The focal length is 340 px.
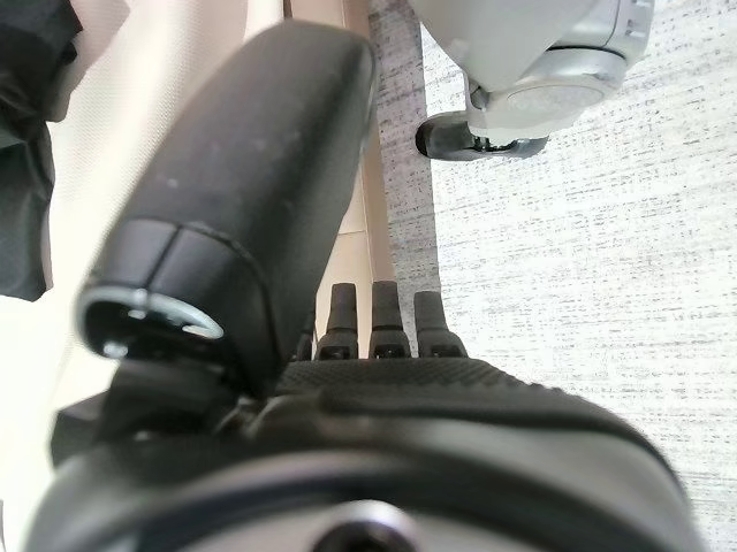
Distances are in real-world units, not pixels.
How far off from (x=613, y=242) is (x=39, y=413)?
89.5 cm

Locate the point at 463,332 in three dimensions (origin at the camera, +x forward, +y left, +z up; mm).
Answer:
(749, -265, -131)

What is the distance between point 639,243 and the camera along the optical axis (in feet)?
1.938

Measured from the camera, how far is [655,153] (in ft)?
1.838

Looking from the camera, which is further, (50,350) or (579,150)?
(579,150)

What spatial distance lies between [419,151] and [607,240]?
0.374m

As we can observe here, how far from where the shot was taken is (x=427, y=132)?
2.244 feet

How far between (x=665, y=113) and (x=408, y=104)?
0.419 metres

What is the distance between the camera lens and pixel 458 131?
0.642 m

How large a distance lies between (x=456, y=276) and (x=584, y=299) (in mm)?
225

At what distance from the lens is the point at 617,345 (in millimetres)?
629

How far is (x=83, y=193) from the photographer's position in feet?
1.196

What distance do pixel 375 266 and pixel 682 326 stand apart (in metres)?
0.531

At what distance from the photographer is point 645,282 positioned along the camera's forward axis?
59.5 cm

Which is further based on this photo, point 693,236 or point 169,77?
point 693,236

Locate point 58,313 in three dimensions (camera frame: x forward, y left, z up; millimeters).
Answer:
(398, 319, -47)

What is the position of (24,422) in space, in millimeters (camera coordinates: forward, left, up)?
(446, 404, -194)

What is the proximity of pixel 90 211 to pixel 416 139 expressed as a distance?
57.7 centimetres

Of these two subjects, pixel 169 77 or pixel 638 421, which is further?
pixel 638 421

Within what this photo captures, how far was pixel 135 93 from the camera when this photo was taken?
0.347 metres

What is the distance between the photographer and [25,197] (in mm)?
362
